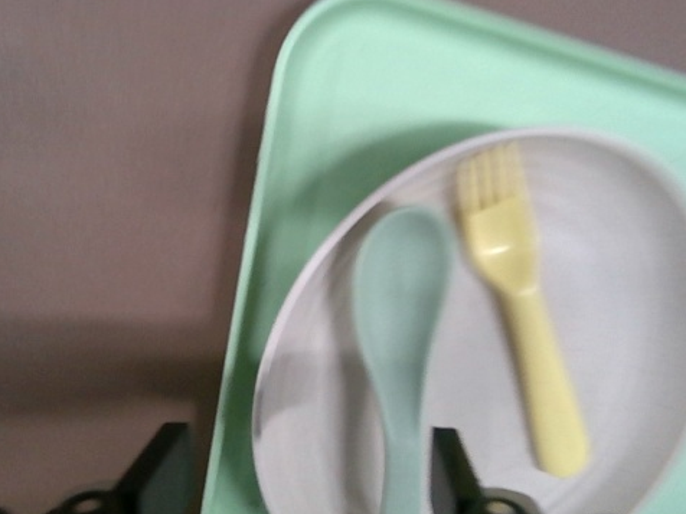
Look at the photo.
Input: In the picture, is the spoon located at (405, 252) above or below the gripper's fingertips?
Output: above
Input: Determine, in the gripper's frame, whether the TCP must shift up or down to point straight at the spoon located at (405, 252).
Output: up
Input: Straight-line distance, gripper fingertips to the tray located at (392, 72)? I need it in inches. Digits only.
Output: 5.0
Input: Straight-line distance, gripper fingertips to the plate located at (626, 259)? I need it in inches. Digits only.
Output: 6.0
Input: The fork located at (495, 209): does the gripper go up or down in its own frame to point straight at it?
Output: up
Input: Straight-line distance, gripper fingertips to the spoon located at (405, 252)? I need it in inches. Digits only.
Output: 3.0
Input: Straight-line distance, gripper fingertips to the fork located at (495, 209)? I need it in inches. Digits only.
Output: 4.2
